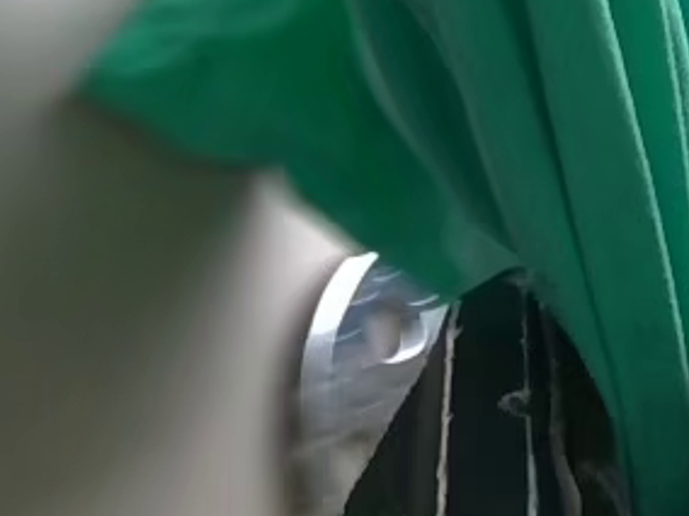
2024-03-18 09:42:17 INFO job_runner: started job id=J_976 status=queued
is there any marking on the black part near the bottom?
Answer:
yes, it has thin, pale lines running roughly up and down it.
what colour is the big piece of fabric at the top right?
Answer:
it's green.
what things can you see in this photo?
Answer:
there's some draped fabric, a dark piece with pale lines on it, a shiny curved rim and a blurry pale surface.
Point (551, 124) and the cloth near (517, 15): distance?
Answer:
about 0.9 centimetres
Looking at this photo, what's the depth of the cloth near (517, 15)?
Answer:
about 7.1 centimetres
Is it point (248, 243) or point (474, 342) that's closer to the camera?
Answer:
point (474, 342)
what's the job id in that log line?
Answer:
the job id is J_976.
